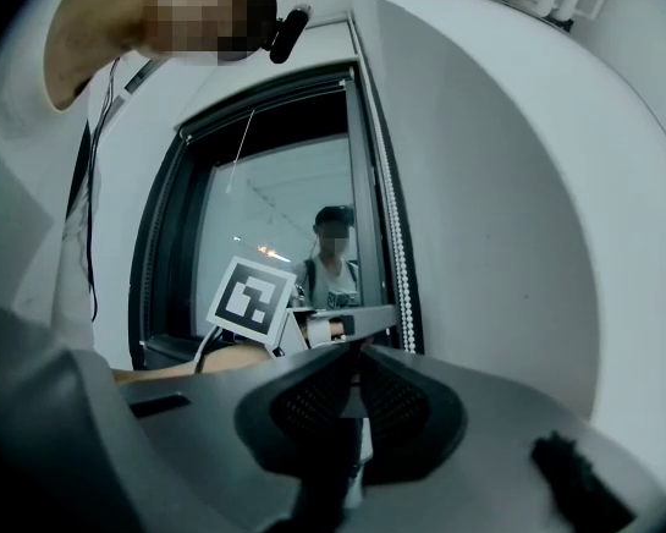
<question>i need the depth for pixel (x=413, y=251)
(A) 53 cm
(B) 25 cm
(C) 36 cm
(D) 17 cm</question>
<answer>B</answer>
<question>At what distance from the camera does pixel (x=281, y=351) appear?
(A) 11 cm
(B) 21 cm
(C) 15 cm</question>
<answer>C</answer>
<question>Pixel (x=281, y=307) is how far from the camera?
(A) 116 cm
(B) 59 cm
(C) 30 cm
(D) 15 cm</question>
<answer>D</answer>
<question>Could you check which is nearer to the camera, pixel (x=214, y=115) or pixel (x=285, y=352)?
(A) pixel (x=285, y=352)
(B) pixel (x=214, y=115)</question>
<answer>A</answer>
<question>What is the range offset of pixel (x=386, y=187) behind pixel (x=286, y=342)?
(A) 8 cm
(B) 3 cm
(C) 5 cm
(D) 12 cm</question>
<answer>D</answer>
